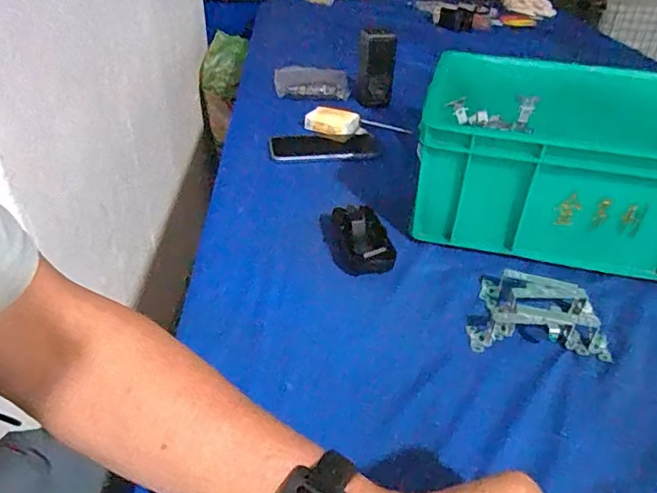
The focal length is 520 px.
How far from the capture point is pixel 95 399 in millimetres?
309

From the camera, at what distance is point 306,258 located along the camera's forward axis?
1.954 feet

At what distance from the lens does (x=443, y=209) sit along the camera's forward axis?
58.4cm

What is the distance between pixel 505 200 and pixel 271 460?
15.16 inches

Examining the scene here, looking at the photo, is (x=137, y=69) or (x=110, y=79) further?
(x=137, y=69)

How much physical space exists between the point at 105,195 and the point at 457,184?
73.3cm

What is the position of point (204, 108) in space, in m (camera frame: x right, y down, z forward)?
(-0.391, -0.435, 1.628)

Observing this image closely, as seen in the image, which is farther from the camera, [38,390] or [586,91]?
[586,91]

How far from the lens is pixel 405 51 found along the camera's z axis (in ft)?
4.097

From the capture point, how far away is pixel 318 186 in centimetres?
73.4

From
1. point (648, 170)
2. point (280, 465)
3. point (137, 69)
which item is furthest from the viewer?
point (137, 69)

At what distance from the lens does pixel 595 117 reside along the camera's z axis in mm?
762

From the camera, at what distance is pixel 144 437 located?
0.306m

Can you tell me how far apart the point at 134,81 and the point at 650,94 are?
0.975m

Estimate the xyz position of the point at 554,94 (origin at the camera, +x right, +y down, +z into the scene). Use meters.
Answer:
(0.336, -0.225, 0.765)

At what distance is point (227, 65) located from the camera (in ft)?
5.086

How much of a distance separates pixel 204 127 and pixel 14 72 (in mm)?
968

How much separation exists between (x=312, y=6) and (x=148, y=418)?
1695 millimetres

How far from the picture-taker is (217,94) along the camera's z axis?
61.38 inches

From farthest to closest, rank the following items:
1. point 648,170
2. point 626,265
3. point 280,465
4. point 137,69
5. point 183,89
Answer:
point 183,89, point 137,69, point 626,265, point 648,170, point 280,465

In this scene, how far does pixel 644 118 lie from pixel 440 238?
15.20 inches

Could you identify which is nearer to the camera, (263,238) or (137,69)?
(263,238)

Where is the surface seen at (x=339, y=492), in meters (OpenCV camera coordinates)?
(0.006, 0.139, 0.292)
